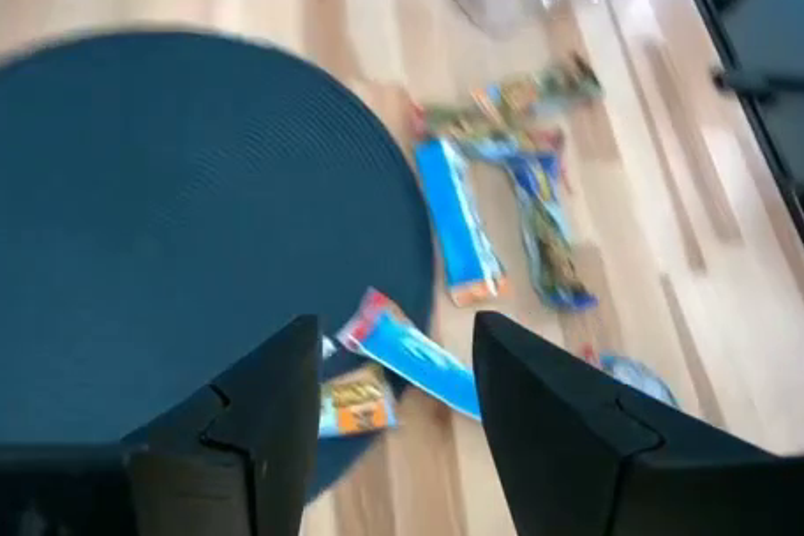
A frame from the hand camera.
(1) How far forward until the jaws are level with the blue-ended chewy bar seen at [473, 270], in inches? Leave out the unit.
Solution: 10.4
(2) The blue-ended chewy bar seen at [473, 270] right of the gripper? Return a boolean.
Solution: true
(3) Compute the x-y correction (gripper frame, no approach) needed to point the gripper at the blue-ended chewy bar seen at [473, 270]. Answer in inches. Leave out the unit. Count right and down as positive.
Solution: 2.9, 3.8
